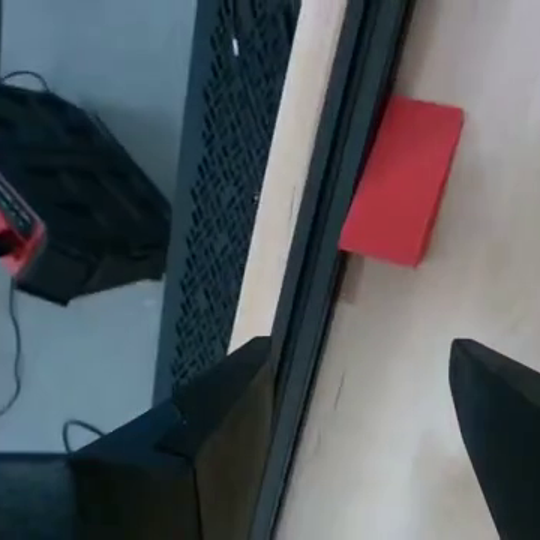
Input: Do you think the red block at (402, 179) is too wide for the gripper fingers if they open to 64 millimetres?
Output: nope
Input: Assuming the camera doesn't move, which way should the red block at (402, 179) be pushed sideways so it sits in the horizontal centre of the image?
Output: left
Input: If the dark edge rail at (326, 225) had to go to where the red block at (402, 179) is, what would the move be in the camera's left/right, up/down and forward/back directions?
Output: 29 millimetres to the right; 16 millimetres up; 11 millimetres back
